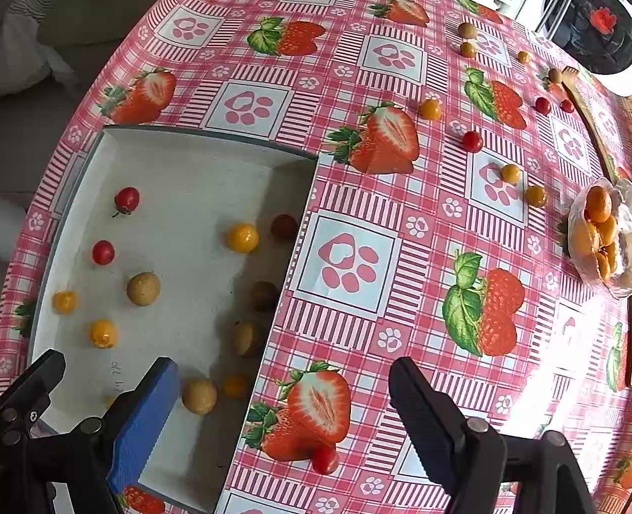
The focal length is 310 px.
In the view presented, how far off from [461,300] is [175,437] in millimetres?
262

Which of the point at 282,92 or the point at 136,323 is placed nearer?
the point at 136,323

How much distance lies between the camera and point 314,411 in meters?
0.22

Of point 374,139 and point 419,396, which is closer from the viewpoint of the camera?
point 419,396

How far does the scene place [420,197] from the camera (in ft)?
0.83

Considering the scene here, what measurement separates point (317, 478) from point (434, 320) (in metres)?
0.16

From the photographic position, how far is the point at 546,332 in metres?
0.23

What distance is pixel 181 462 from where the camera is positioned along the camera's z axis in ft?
0.65

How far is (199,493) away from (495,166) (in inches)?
15.90

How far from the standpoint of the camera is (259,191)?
24.8 centimetres

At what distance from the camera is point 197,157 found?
0.831 feet

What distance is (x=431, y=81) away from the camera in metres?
0.28

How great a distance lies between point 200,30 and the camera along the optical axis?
298 millimetres

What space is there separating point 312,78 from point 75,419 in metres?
0.41

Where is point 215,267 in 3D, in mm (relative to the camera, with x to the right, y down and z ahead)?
(-78, 7, 233)

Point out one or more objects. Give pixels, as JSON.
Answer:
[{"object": "wooden strip", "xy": [593, 122]}]

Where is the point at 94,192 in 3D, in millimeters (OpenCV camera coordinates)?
(-212, -68, 240)
